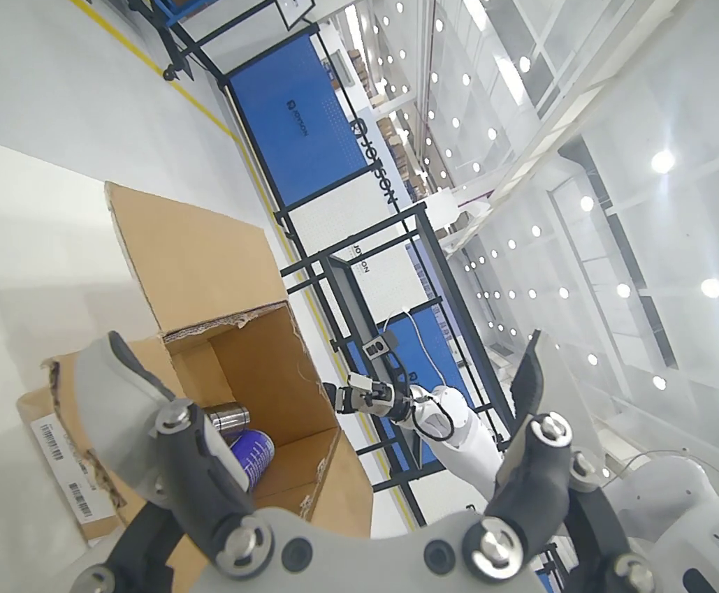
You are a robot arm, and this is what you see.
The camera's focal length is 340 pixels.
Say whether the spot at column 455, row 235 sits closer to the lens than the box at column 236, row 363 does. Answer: No
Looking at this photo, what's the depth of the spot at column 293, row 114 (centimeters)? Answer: ~341.9 cm
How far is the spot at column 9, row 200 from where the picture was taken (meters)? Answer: ~0.341 m
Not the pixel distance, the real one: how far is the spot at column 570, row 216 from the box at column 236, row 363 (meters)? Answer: ~5.725 m
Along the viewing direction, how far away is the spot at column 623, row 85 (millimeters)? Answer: ~3760 mm
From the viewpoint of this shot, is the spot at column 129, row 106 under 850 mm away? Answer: No
